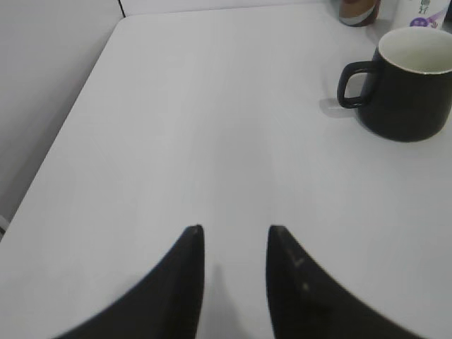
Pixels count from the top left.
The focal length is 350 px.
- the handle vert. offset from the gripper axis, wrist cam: Up 3.2 cm.
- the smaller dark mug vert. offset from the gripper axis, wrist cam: Up 0.2 cm.
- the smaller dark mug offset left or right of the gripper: Right 17.2 cm.
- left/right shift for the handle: Right 12.7 cm.
